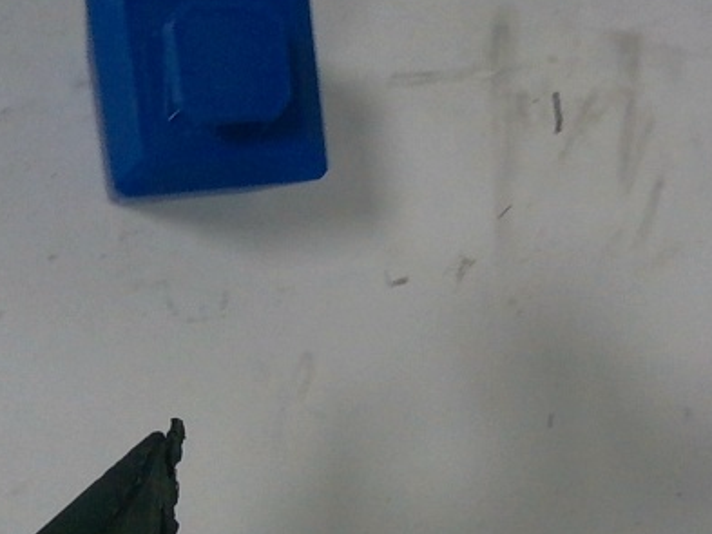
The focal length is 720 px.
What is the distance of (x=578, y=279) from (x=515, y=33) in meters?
0.093

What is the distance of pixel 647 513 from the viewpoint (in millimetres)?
289

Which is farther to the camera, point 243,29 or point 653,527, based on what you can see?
point 653,527

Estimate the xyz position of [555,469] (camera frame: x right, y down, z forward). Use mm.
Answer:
(76, 78, 272)

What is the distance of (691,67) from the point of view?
0.281 meters

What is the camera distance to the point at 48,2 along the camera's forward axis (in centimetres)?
20.2

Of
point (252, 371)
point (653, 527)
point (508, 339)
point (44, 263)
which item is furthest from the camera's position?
point (653, 527)

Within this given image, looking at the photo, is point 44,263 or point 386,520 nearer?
point 44,263

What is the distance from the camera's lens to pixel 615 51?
269 millimetres

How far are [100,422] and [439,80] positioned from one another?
154mm

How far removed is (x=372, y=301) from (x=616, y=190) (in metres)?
0.108

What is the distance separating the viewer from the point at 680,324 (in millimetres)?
288

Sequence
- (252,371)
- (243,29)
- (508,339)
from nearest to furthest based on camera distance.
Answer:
(243,29) → (252,371) → (508,339)

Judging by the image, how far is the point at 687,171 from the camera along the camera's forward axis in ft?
0.932

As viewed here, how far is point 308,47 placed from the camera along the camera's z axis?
15.2 centimetres

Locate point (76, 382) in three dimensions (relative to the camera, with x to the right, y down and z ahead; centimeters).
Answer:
(-8.1, 3.4, 21.1)

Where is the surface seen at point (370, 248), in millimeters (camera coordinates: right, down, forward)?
(5, -6, 240)

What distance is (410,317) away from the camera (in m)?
0.247

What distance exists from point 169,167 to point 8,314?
92mm

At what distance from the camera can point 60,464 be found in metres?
0.211

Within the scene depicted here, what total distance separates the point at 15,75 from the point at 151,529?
0.155 metres

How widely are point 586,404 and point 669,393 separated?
4.2 cm

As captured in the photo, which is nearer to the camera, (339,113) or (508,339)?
(339,113)
